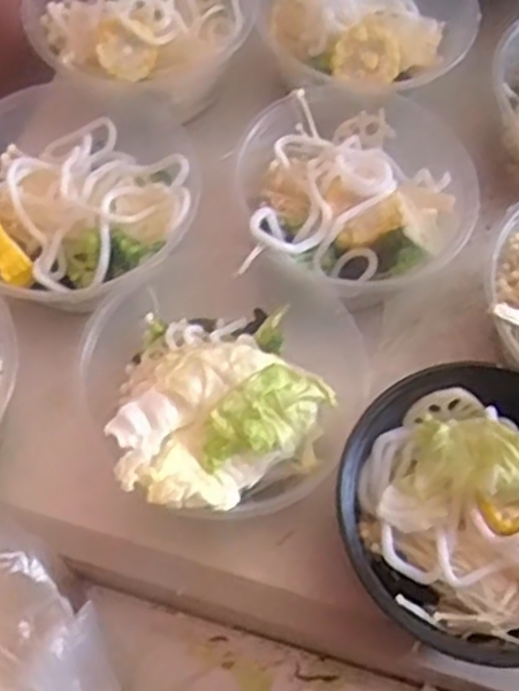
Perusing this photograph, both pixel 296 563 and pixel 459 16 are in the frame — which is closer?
pixel 296 563

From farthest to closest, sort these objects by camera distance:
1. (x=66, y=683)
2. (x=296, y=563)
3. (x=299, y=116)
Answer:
(x=299, y=116)
(x=296, y=563)
(x=66, y=683)

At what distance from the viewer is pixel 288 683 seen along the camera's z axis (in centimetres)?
58.0

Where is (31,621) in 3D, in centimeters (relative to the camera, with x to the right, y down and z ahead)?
(-12.3, 15.0, 46.3)

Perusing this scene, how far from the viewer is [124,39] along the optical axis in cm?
62.1

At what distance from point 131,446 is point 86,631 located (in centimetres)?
11.7

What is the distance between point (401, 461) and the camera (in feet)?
1.663

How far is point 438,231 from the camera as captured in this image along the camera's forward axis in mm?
581

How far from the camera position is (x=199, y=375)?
48.7cm

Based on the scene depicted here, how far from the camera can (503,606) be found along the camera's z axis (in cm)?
48.0

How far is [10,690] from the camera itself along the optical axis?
463 mm

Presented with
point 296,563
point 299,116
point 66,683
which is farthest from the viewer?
point 299,116

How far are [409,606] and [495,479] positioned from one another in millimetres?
86

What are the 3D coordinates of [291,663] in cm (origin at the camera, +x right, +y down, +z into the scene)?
(2.2, 21.7, 58.1)

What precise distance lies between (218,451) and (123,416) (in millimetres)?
57

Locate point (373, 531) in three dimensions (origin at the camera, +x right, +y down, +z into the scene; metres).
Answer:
(0.066, 0.108, 0.493)

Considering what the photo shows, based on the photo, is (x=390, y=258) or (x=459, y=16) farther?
(x=459, y=16)

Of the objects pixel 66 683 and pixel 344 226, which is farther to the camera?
pixel 344 226

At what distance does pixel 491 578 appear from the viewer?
1.595ft

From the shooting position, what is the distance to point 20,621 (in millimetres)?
462

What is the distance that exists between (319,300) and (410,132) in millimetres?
165

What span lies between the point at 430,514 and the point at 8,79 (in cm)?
52.2

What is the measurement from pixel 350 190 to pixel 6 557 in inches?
12.42
